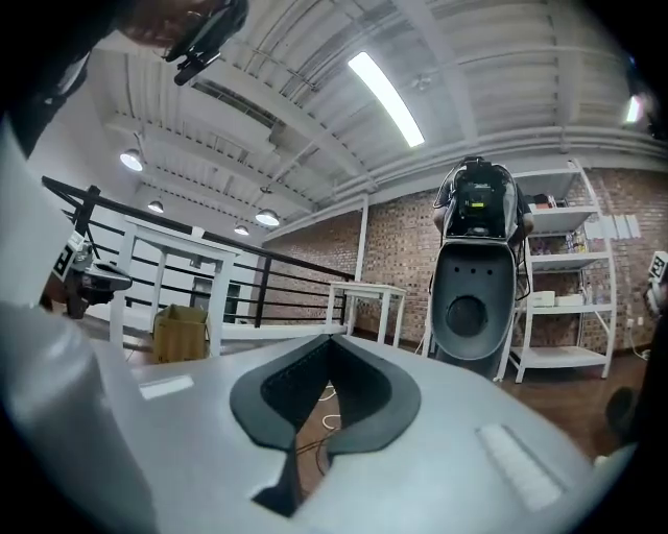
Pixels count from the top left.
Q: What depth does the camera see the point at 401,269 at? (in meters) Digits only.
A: 2.24
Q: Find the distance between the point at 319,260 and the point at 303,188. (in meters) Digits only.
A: 1.86
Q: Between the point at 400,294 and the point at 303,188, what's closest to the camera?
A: point at 400,294
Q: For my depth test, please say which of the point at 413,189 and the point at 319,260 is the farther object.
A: point at 319,260
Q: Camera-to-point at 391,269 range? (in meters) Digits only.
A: 2.35
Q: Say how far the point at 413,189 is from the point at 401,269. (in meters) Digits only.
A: 1.39
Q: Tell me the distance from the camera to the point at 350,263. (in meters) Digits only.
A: 3.01
